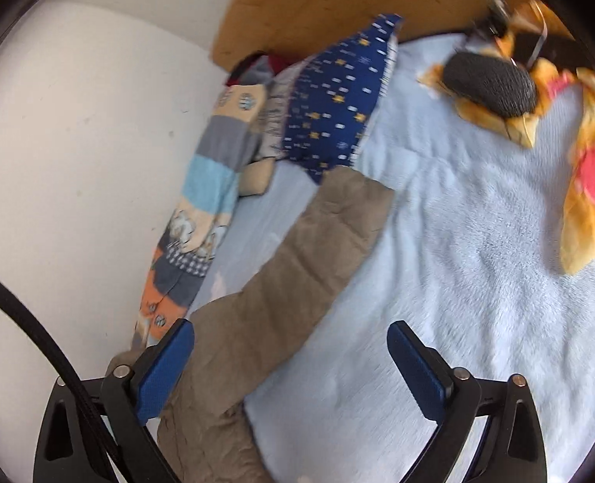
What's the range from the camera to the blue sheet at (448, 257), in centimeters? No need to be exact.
about 19 centimeters
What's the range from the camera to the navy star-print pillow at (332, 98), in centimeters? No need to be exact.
about 35 centimeters
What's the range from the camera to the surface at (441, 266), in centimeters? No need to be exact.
about 19 centimeters
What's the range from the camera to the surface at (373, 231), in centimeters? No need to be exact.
about 25 centimeters
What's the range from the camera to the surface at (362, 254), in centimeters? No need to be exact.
about 25 centimeters
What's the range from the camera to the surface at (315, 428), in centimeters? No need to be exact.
about 21 centimeters
